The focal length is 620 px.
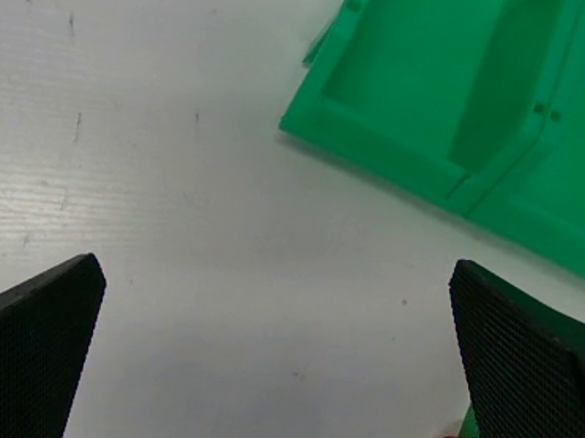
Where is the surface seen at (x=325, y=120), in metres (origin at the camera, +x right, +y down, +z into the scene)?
(0.018, -0.053, 0.330)

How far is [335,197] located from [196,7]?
0.14 metres

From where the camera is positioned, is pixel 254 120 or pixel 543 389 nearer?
pixel 543 389

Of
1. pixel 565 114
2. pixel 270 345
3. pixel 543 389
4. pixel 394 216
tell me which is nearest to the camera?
pixel 543 389

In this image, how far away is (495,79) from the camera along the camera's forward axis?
0.37 metres

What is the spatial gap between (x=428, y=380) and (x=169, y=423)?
0.15 meters

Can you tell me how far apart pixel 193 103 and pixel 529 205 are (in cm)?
20.1

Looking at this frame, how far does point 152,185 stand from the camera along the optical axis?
1.119ft

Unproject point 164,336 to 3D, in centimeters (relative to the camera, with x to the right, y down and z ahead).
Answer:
(-6.9, 6.3, 33.6)

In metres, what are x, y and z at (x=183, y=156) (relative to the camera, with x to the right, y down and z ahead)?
(-0.061, -0.035, 0.347)

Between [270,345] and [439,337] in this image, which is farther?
[439,337]

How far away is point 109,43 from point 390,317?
22.6cm

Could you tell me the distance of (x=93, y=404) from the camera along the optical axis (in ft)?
1.06

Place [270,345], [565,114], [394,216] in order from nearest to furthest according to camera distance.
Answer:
[565,114] < [270,345] < [394,216]

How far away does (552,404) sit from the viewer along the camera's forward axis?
92 millimetres

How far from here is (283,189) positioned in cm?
36.0

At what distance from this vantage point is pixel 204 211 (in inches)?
13.67

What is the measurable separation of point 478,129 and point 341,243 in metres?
0.10

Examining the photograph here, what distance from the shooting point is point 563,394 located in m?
0.09

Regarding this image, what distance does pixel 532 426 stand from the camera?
0.328ft

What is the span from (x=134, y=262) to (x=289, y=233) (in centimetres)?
8.8

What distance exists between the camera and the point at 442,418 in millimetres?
373

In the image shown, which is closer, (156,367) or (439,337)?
(156,367)
